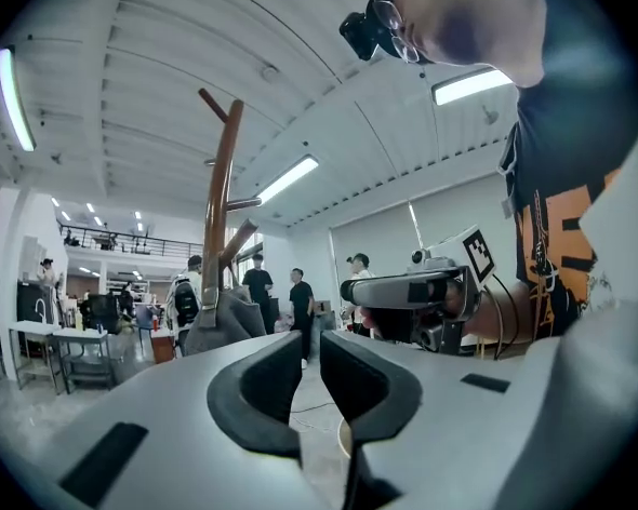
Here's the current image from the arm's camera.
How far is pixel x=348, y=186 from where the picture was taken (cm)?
Roughly 273.1 centimeters.
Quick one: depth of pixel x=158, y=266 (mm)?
About 4789 millimeters from the camera.
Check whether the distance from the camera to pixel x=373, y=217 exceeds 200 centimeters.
Yep.
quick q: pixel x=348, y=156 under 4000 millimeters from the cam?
Yep.
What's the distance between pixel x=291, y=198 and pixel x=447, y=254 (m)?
roughly 2.965 meters
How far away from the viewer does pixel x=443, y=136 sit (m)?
Somewhere near 1.627 meters.
